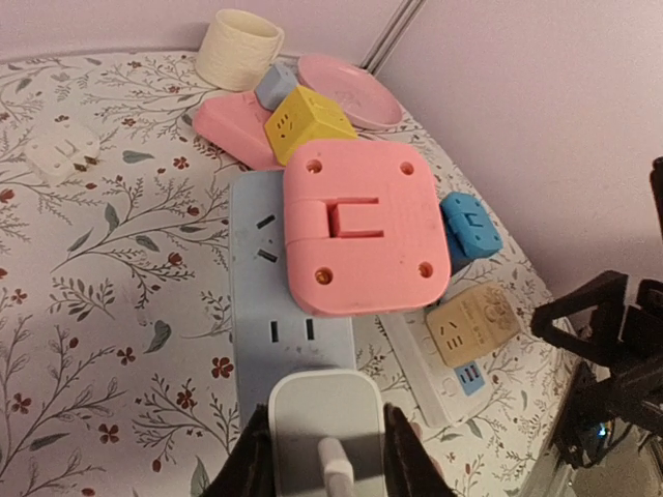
| camera range to pixel x=408, y=32 (cm) | 67.3 |
| distance from pixel x=356, y=105 to pixel x=269, y=247 (cm) | 49.1 |
| camera-to-pixel x=356, y=105 distance (cm) | 55.4 |
| nearer of pixel x=378, y=76 and pixel x=76, y=53 | pixel x=76, y=53 |
| spatial distance pixel x=76, y=53 to pixel x=296, y=239 (cm) | 47.9 |
| point-to-point distance pixel x=186, y=431–pixel x=408, y=32 (cm) | 80.5 |
